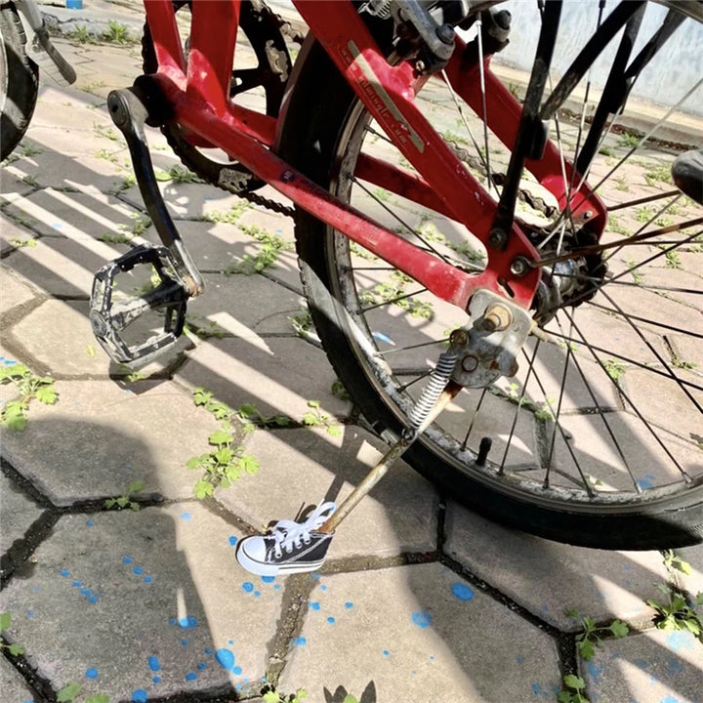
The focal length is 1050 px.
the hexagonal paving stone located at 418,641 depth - 750 millimeters
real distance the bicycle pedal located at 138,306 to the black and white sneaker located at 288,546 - 230 millimeters
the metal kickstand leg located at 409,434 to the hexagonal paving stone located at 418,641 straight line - 147 millimeters
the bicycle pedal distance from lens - 840 millimeters
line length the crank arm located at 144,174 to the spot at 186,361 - 200 millimeters
